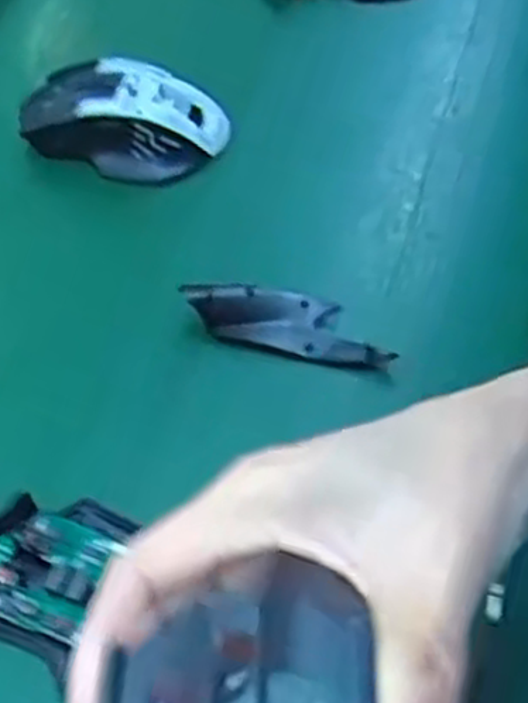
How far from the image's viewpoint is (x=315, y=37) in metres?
0.633

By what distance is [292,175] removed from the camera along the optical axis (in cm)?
67.7

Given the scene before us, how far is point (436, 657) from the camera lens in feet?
0.708

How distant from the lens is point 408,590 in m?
0.227

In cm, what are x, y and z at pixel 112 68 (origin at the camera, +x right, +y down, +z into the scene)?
(-8.4, -15.6, 55.1)

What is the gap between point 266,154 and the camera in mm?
689

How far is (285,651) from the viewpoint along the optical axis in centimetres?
22.4

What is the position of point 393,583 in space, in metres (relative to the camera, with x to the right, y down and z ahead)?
(0.028, 0.052, 0.234)

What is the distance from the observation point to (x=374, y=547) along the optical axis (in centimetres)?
24.2

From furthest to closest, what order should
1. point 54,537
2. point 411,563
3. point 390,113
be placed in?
1. point 390,113
2. point 54,537
3. point 411,563

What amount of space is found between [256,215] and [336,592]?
50.1 cm

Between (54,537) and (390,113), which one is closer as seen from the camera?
(54,537)

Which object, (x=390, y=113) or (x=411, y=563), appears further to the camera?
(x=390, y=113)

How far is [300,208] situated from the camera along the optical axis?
679 millimetres

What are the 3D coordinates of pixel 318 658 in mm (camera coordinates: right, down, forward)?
(11, 66, 225)

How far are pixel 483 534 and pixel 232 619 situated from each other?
6.0 centimetres

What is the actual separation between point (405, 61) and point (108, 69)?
0.175 meters

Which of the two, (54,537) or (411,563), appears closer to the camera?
(411,563)

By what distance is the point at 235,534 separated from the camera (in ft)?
0.800

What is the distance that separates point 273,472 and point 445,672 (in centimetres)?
6.2

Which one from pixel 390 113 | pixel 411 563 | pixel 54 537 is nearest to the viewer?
pixel 411 563

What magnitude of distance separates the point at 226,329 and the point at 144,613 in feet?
0.818

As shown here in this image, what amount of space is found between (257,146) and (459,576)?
0.502 metres
